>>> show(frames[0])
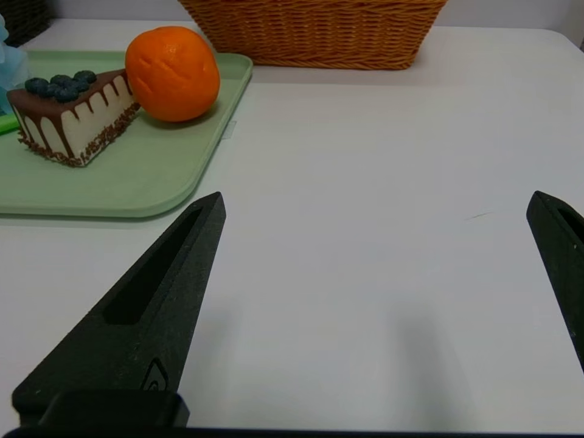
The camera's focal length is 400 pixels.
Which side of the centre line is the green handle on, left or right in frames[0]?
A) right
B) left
B
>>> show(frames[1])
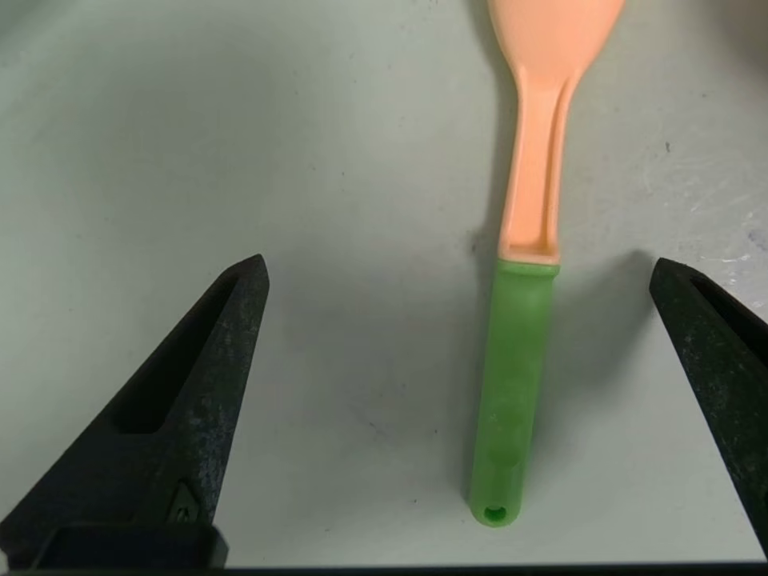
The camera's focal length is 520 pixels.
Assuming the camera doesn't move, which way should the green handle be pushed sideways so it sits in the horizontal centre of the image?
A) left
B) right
A
